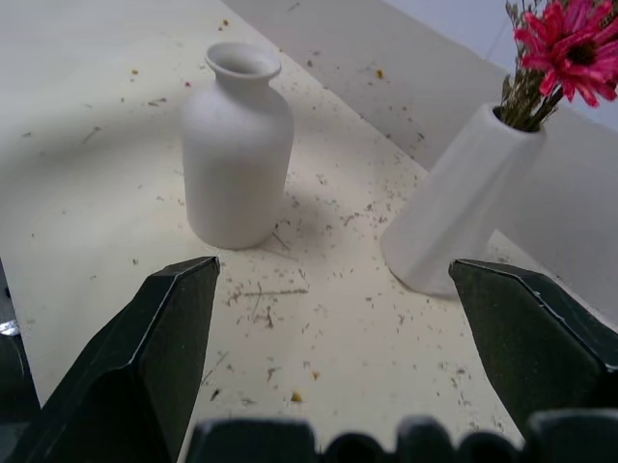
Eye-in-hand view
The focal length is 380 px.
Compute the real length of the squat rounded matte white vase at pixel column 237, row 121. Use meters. 0.144 m.
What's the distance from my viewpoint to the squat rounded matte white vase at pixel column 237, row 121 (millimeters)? 226 mm.
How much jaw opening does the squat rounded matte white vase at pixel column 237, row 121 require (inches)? 2.8 in.
